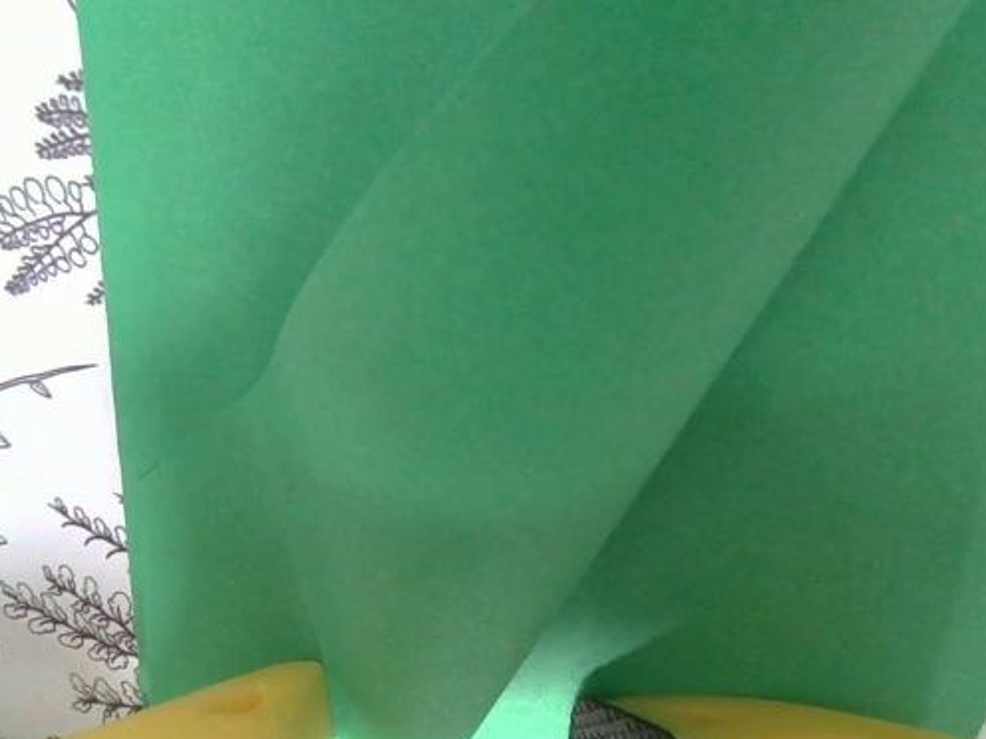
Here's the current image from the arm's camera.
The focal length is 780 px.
[INFO] the green paper sheet located at (607, 302) position wrt fingertips: 0.9 cm right, then 5.3 cm up, then 1.1 cm back.
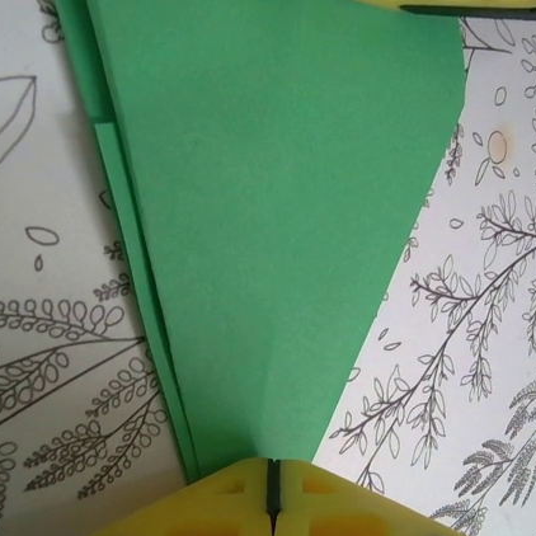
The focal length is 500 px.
[INFO] the green sheet located at (281, 127) position wrt fingertips: 0.2 cm right, then 6.2 cm up, then 2.6 cm forward.
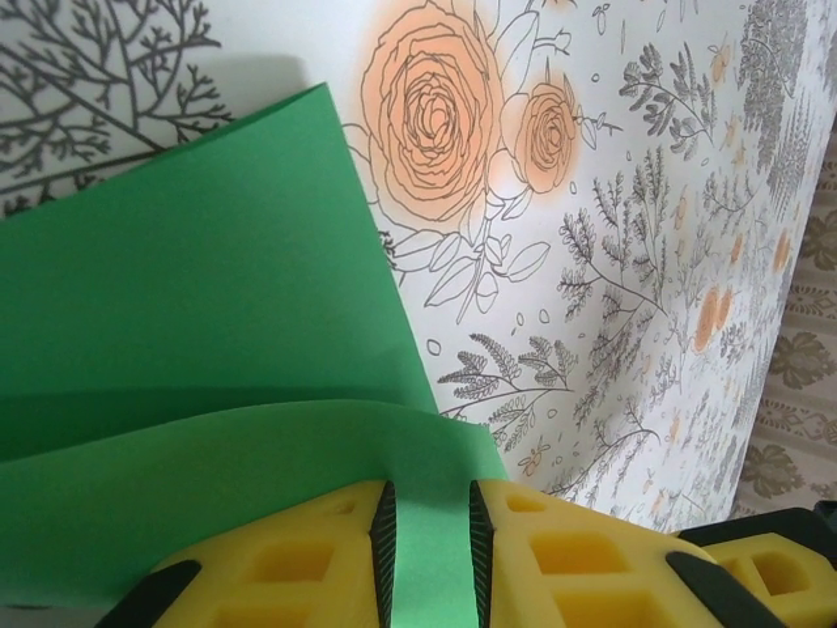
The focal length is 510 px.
[INFO] the green paper sheet located at (216, 278) position wrt fingertips: 3.0 cm left, then 4.6 cm up, then 0.5 cm back.
